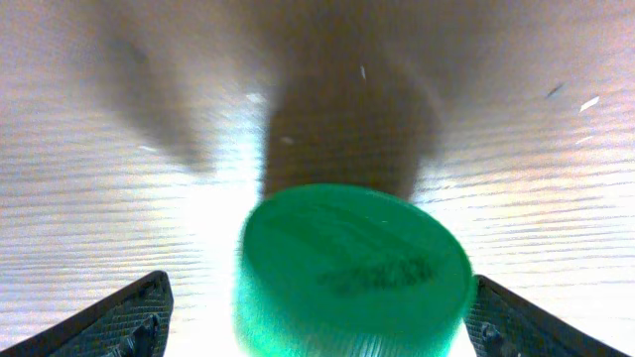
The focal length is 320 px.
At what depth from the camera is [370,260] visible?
3.37 inches

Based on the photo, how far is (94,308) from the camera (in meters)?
0.069

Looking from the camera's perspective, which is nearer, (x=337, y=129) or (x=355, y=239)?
(x=355, y=239)

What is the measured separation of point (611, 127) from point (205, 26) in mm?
140

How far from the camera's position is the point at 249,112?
0.109m

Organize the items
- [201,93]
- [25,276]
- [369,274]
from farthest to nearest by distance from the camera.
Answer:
[25,276] > [201,93] > [369,274]

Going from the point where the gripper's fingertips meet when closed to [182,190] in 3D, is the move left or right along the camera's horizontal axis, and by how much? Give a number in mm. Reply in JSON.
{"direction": "left", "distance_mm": 51}

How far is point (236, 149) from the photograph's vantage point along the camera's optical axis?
0.115 m

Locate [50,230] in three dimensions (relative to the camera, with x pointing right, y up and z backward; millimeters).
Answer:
(-111, -21, -131)

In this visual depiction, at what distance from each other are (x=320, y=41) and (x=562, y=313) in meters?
0.168

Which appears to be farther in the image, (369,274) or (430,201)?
(430,201)

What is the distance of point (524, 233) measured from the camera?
0.132 meters

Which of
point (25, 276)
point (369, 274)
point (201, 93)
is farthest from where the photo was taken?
point (25, 276)

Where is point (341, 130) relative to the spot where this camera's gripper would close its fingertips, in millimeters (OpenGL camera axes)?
(9, 51, -17)

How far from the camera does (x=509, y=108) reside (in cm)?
10.8

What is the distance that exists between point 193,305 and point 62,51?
0.114 metres

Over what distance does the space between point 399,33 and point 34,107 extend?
0.123 meters

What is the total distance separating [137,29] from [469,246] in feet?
0.475

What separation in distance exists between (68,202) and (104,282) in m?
0.042

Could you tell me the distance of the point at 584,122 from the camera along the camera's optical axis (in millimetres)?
111

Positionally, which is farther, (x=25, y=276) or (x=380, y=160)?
(x=25, y=276)

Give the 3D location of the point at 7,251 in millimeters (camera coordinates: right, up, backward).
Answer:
(-133, -31, -136)

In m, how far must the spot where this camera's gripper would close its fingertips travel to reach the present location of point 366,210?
0.028

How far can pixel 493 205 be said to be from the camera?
126mm

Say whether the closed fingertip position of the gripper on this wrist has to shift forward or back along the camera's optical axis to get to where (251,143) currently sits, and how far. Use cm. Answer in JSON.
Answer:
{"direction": "forward", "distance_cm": 1.9}

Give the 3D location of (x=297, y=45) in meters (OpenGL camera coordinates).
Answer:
(-0.007, 0.041, -0.099)

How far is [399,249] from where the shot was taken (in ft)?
0.290
